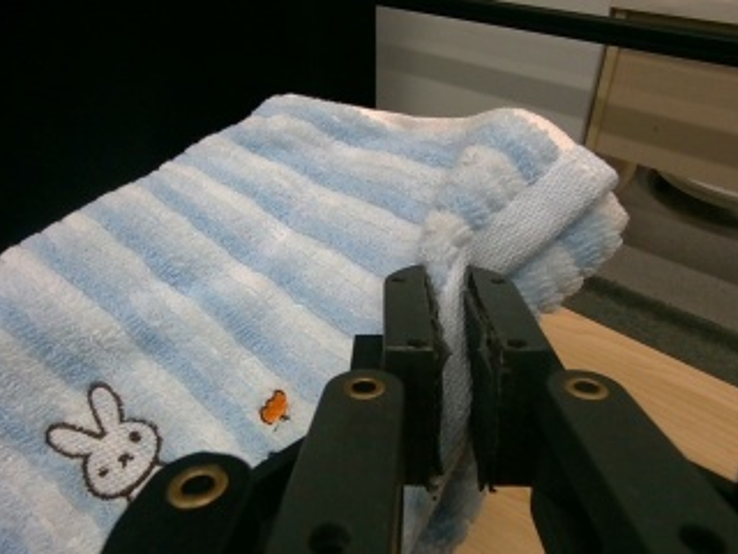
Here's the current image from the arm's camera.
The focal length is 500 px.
camera-to-surface at [603, 88] minus camera-to-surface at [123, 532] (mm)?
Answer:
1160 millimetres
Need the camera-distance difference: the surface at [603, 211] minus the surface at [550, 379]. Use mm.
Answer:
54 millimetres
Distance of the surface at [104, 271] from the lens (mm)?
Answer:
145 millimetres
Is it the surface at [358, 197] or the surface at [589, 382] that's closer to the camera?
Answer:
The surface at [589, 382]
